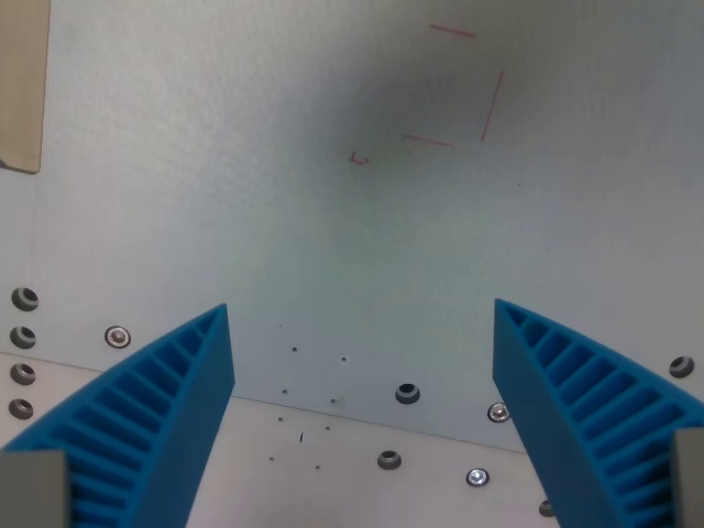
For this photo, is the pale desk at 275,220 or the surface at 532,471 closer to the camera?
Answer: That would be the pale desk at 275,220.
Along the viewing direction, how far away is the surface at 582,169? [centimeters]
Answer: Close to 42.7 centimeters.
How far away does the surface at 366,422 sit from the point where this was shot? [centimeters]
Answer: I'd say 50.1 centimeters.
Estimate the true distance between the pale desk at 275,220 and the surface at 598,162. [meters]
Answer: They're about 0.210 meters apart.
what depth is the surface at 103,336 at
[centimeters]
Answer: Somewhere near 47.2 centimeters.
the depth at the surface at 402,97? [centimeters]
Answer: Roughly 40.8 centimeters.
